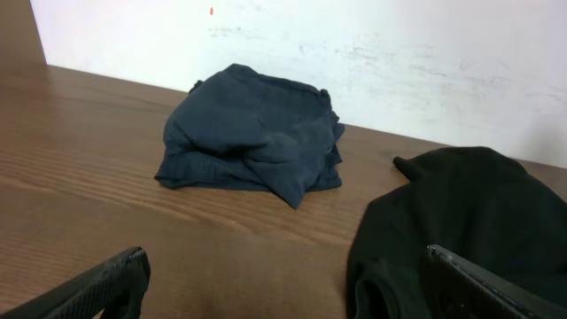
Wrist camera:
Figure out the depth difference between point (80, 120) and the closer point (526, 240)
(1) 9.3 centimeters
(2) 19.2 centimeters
1
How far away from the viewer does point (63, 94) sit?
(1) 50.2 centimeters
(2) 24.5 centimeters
1
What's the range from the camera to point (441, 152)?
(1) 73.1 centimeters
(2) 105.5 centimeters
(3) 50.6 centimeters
3
